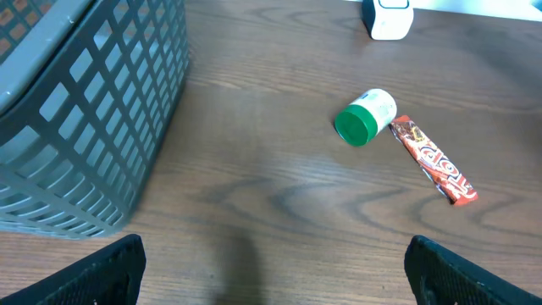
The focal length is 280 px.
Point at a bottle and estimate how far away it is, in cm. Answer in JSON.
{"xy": [369, 113], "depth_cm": 42.0}
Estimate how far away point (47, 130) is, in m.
0.18
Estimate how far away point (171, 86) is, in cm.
41.5
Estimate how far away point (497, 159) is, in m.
0.48
